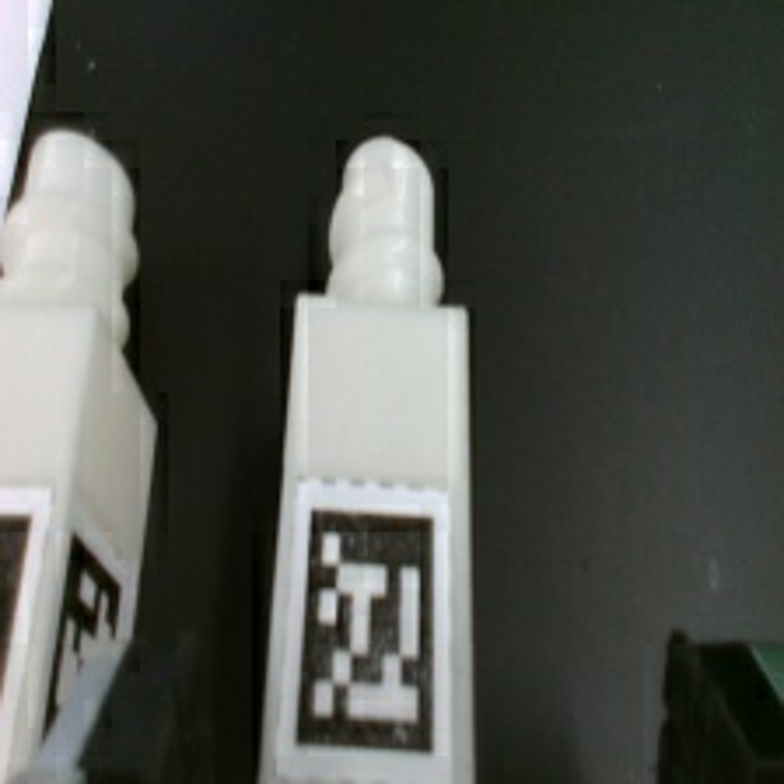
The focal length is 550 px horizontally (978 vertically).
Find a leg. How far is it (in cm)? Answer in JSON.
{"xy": [379, 456], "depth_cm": 8.8}
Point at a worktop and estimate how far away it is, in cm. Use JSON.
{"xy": [596, 316], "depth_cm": 13.2}
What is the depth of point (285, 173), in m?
0.139
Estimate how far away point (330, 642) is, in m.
0.080
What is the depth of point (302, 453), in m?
0.088
